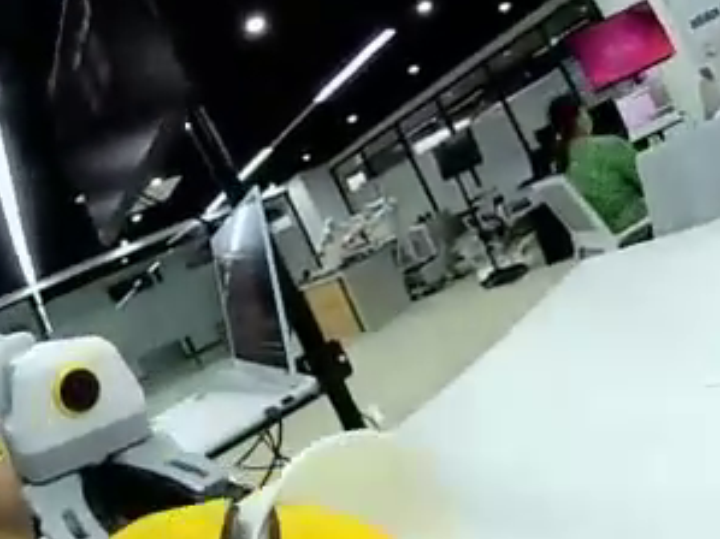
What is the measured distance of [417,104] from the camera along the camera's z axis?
5.651m

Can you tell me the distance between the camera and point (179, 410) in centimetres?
78.4

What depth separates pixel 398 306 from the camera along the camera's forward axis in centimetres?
532.4

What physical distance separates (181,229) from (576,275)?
4.881 m

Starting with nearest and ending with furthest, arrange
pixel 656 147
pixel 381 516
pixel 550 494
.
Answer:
pixel 381 516
pixel 550 494
pixel 656 147

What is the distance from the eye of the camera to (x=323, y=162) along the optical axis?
19.133 ft

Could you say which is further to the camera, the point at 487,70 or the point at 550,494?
the point at 487,70

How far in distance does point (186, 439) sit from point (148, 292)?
515.0cm

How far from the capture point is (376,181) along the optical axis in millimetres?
5878

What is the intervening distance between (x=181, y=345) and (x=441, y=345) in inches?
119.19

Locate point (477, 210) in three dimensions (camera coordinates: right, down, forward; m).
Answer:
(1.242, -0.596, 5.175)

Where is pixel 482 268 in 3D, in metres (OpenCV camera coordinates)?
(1.259, -0.007, 5.080)

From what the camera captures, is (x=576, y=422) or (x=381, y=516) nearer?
(x=381, y=516)

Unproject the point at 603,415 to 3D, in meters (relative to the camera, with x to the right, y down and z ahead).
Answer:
(0.285, 0.162, 0.518)

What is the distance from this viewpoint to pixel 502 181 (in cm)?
530.3

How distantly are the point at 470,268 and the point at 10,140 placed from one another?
4.457 metres

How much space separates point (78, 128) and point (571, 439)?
88.7 centimetres

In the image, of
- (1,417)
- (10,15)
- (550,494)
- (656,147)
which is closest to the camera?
(1,417)

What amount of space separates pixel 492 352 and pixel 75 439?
0.792 metres

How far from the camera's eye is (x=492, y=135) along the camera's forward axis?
530.1 centimetres

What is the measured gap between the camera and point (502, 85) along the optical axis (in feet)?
17.155

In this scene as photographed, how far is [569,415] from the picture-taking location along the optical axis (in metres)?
0.556

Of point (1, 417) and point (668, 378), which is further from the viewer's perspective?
point (668, 378)
